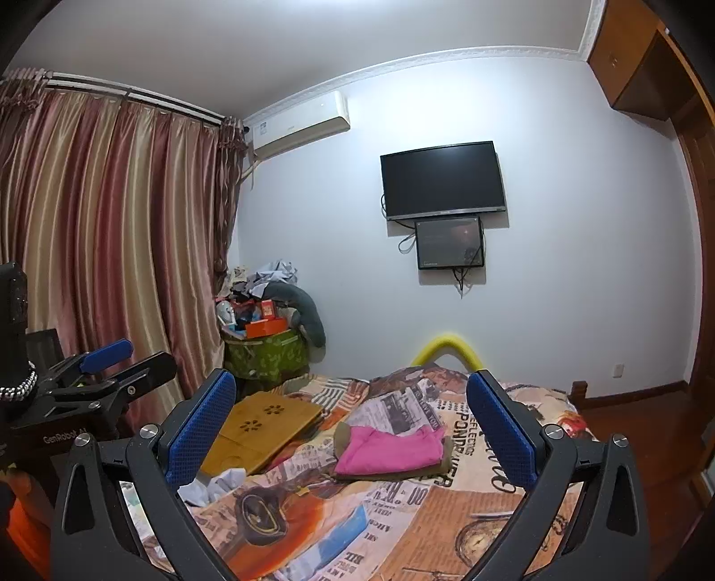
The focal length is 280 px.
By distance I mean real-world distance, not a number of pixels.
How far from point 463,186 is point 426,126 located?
1.673ft

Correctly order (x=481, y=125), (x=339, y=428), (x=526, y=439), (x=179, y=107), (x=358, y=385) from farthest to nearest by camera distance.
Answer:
(x=179, y=107), (x=481, y=125), (x=358, y=385), (x=339, y=428), (x=526, y=439)

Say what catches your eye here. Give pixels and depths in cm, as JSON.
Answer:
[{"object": "wooden lap tray", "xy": [264, 425], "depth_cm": 85.9}]

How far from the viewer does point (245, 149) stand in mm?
2154

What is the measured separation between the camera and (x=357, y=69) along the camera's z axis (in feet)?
5.227

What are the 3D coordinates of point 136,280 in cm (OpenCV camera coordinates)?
(-131.5, -10.7, 132.6)

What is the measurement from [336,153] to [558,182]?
1.548 meters

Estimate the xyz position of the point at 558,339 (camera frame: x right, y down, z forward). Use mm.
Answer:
(1291, 259, 1323)

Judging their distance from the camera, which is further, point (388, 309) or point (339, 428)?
point (388, 309)

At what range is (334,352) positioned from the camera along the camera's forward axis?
6.523ft

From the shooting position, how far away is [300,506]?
17.05 inches

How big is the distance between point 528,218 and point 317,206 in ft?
4.733

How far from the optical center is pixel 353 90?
5.555 ft

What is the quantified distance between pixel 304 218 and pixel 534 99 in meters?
1.918

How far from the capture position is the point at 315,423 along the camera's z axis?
3.255 feet

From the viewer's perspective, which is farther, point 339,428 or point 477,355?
point 477,355

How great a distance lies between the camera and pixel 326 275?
195.6cm

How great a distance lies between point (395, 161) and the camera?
1.580 metres
